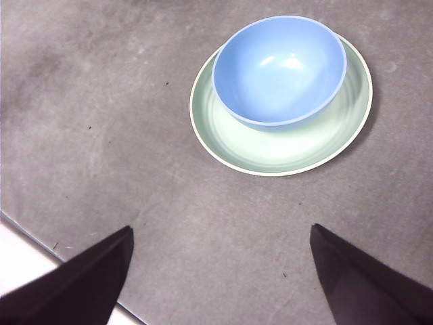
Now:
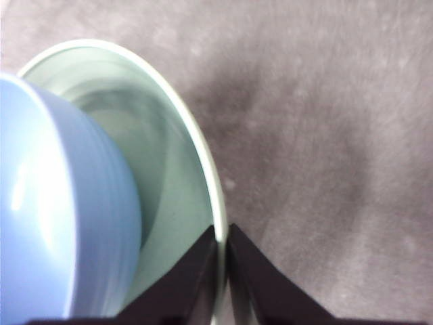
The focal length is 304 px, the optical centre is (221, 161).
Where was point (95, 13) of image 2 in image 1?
out of view
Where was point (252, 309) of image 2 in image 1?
on the gripper
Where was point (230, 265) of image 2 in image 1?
on the gripper
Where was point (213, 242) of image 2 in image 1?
on the gripper
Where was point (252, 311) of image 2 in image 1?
on the gripper
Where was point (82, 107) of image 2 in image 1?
out of view
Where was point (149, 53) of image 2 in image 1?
out of view
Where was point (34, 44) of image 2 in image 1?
out of view
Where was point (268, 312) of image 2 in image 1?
on the gripper
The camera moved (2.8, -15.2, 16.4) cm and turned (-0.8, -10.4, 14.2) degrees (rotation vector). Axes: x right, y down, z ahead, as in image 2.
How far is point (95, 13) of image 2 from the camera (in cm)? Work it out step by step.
Same point in image 1: out of view, so can't triangulate
Depth ~ 41.3 cm
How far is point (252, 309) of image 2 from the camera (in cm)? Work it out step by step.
Same point in image 1: it moves with the camera, so can't triangulate
Depth ~ 7.7 cm
